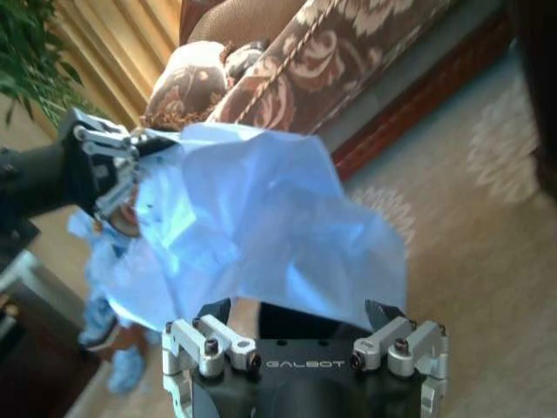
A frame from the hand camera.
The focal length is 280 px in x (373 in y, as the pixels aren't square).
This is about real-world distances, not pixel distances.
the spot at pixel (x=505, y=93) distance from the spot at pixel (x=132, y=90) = 2.68 metres.
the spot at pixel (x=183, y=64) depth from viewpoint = 1.08 metres.
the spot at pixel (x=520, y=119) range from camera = 0.71 metres.
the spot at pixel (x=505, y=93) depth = 0.80 metres.
